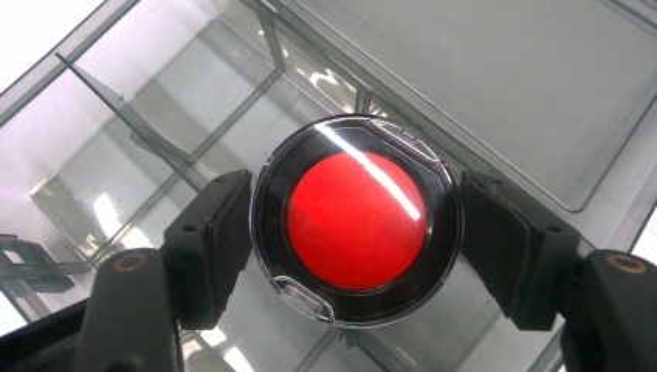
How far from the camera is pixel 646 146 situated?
145 millimetres

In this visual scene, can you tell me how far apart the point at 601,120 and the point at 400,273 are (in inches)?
5.19

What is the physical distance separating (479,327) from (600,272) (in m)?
0.08

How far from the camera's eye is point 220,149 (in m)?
0.15

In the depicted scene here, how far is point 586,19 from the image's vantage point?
15.8 cm

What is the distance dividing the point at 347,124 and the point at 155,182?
0.11 metres

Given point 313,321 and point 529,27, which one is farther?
point 529,27

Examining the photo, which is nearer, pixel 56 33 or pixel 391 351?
pixel 391 351

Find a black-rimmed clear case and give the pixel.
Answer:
(357,222)

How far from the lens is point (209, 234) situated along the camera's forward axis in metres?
0.07

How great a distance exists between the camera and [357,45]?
16.1 cm

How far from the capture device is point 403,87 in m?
0.16

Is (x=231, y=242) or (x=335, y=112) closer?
(x=231, y=242)

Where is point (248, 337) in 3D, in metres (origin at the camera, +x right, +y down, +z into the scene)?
(-0.033, 0.062, 0.138)

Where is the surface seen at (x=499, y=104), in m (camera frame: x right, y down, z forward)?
(0.078, -0.037, 0.152)

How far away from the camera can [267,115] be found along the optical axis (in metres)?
0.16

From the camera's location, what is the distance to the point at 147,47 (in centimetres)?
16.7

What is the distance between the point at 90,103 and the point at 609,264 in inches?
8.01
